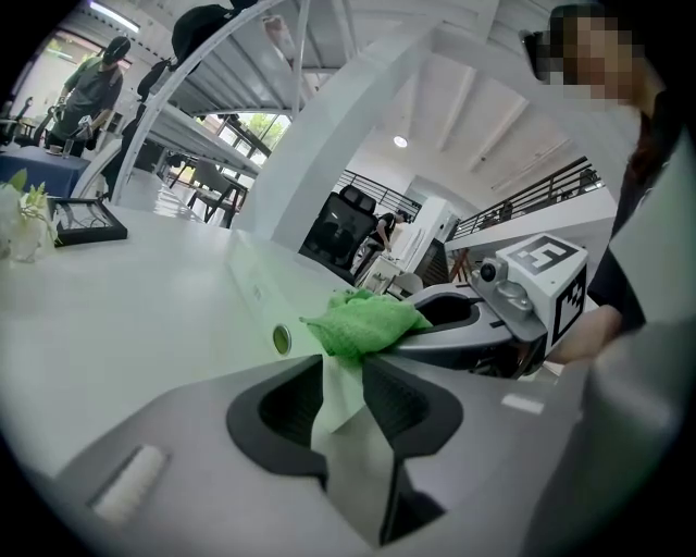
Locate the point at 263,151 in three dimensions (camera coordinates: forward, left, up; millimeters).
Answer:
(4455, 2676, 4179)

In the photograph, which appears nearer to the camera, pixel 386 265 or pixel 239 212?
pixel 239 212

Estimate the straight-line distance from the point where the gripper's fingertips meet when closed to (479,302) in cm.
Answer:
12.4

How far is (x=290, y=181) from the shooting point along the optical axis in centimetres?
53.0

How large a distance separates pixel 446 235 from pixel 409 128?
4370mm

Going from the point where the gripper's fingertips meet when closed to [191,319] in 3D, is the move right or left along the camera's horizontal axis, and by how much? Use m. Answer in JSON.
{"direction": "left", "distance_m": 0.160}

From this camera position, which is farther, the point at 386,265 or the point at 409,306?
the point at 386,265

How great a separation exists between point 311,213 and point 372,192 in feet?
20.958

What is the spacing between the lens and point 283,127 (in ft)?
14.117

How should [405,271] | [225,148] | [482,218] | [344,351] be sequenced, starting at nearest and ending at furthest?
[344,351]
[225,148]
[405,271]
[482,218]

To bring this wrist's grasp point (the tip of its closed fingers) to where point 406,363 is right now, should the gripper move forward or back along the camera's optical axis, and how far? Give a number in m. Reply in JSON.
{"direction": "back", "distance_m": 0.024}

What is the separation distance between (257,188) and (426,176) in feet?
22.162

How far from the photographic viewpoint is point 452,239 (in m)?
5.105

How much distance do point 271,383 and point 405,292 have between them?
7.950 feet

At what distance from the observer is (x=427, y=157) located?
16.254 feet

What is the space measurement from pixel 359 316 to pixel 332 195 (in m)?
1.471

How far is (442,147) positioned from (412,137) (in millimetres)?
1150

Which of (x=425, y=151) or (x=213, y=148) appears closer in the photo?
(x=213, y=148)

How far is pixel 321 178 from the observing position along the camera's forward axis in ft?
2.014

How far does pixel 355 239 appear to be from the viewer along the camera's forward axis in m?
1.387

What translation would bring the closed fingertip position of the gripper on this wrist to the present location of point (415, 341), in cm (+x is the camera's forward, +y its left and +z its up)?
(0.1, -4.6, 0.4)

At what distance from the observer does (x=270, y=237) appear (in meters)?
0.556

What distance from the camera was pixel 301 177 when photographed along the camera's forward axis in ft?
1.709

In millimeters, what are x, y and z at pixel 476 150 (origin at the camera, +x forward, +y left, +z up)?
(3816, -4538, 4229)

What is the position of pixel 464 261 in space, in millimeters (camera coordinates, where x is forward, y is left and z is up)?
(4008, -3445, 382)

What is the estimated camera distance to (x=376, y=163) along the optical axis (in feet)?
18.647

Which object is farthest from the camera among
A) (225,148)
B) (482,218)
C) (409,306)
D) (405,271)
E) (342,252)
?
(482,218)
